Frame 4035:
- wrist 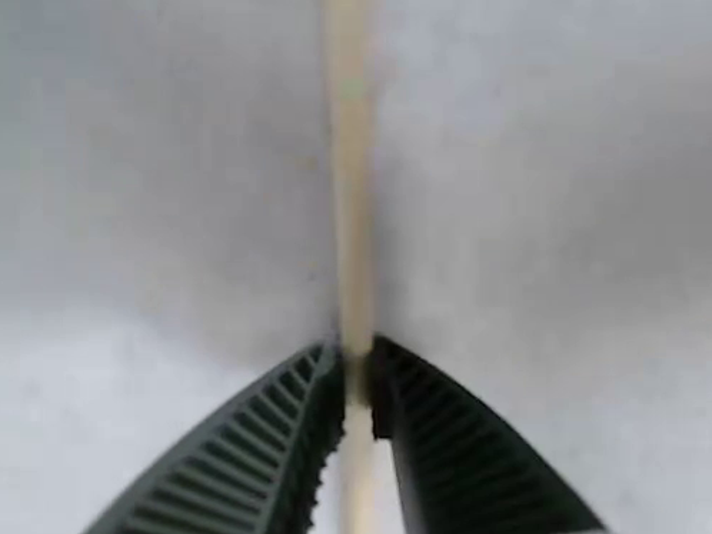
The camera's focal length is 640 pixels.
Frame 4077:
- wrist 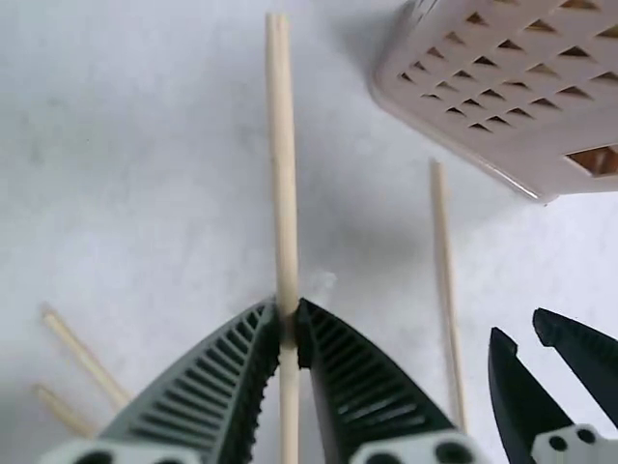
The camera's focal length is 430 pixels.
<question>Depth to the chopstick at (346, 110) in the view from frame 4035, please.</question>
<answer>122 mm</answer>
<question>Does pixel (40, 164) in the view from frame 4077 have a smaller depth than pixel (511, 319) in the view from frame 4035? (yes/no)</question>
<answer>no</answer>
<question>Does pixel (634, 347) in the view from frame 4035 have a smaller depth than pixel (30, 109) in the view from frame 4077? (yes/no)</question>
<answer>yes</answer>
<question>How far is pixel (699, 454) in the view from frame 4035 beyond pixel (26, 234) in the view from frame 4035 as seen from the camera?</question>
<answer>24 mm</answer>
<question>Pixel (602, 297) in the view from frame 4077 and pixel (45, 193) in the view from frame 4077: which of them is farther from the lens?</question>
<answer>pixel (602, 297) in the view from frame 4077</answer>
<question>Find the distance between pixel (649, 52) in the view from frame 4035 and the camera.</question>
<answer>115 mm</answer>
